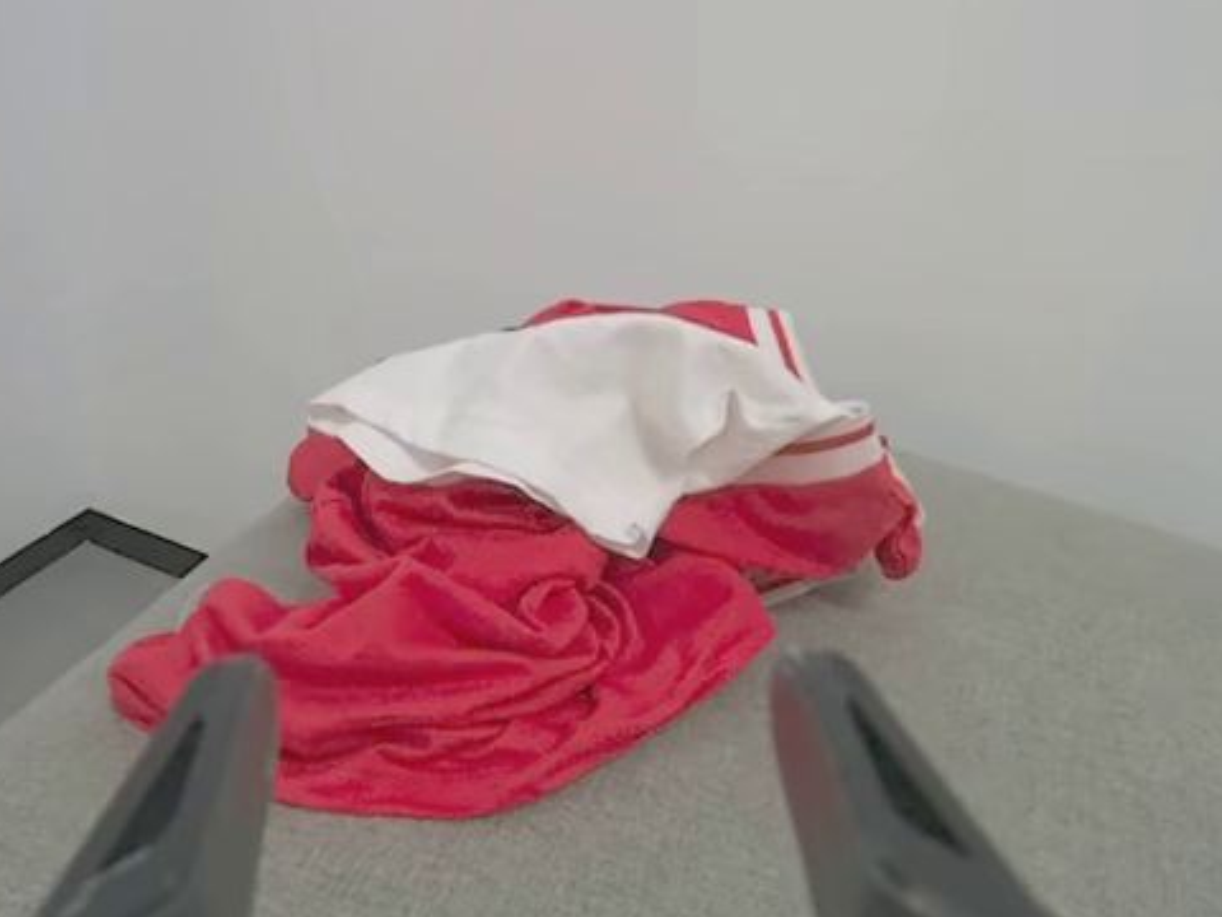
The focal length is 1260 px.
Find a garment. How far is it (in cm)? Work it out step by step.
Pixel: (505, 648)
Opposite edges: (392, 400), (612, 756)
Size in pixels = √((612 - 392)² + (756 - 400)²) = 418 px
Physical size ≈ 12.2 cm
Depth = focal length × physical size / size in pixels = 1260 × 12.2 / 418 = 36.8 cm
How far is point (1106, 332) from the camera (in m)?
0.66
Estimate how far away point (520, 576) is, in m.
0.35
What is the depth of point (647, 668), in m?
0.36
